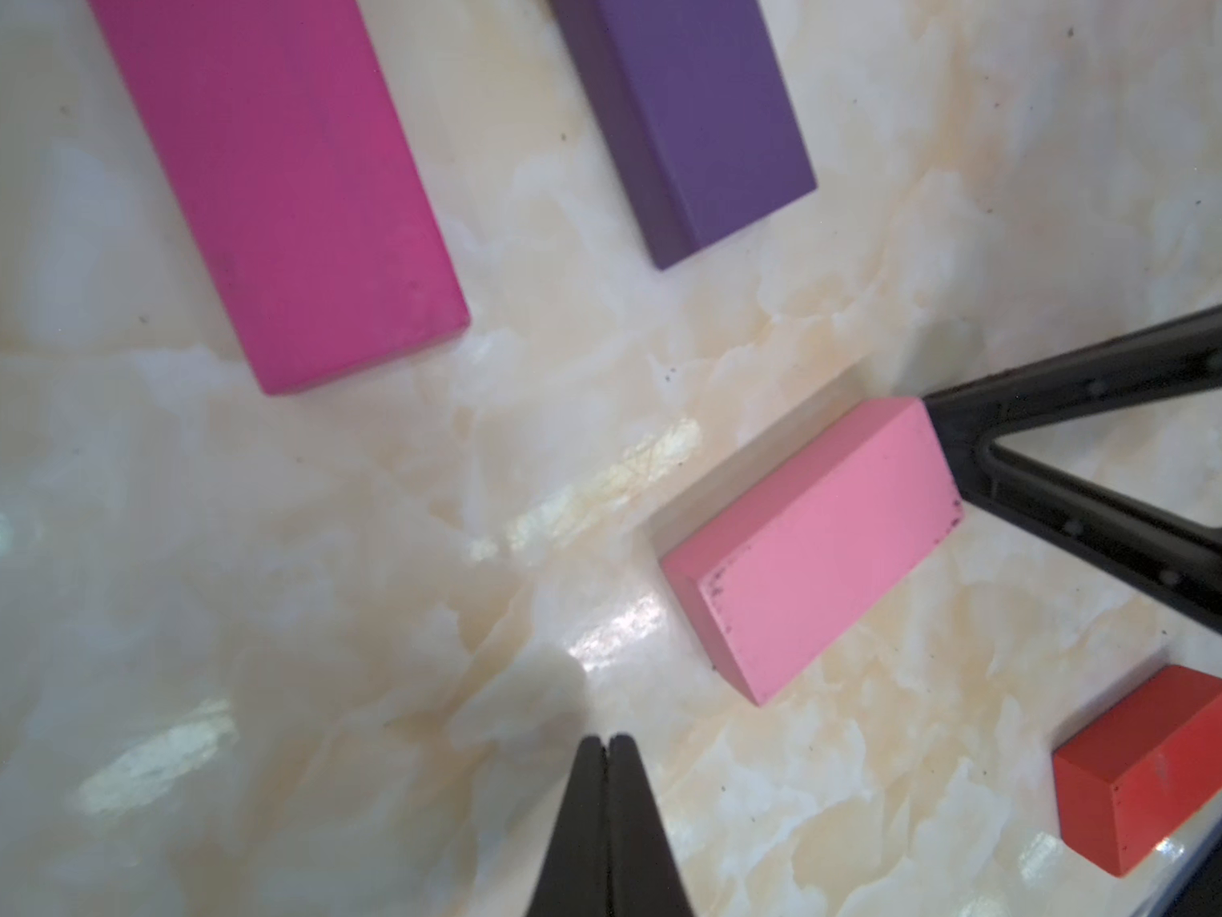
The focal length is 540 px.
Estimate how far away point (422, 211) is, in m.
0.073
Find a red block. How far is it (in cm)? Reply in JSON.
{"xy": [1146, 770], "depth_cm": 14.7}
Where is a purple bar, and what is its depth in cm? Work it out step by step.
Position in the image: (688, 121)
Edge pixels: (601, 133), (777, 63)
Size in the image = √((777 − 601)² + (133 − 63)²) = 189 px
Actual size ≈ 3.1 cm
Depth = focal length × actual size / size in the image = 540 × 3.1 / 189 = 8.9 cm
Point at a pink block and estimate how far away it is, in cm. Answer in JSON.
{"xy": [813, 548], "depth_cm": 9.7}
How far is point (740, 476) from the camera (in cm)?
11.1
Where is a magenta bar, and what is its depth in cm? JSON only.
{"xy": [279, 177], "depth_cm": 6.7}
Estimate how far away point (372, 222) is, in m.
0.071
